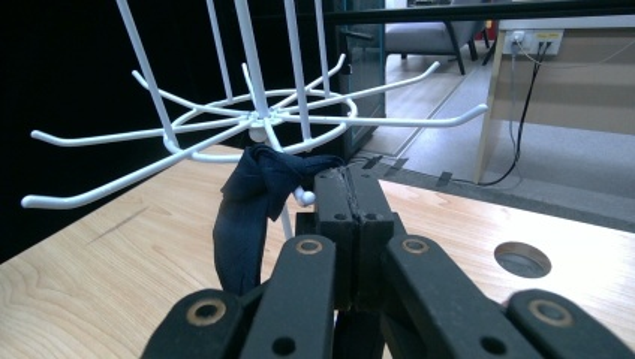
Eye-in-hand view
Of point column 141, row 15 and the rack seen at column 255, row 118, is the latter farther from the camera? no
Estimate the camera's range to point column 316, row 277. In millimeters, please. 61 millimeters
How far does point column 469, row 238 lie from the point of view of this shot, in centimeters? 35.5 centimeters
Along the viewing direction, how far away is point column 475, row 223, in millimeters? 373 millimeters
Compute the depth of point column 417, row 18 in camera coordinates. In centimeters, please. 93.5 centimeters
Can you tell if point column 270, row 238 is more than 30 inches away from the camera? no
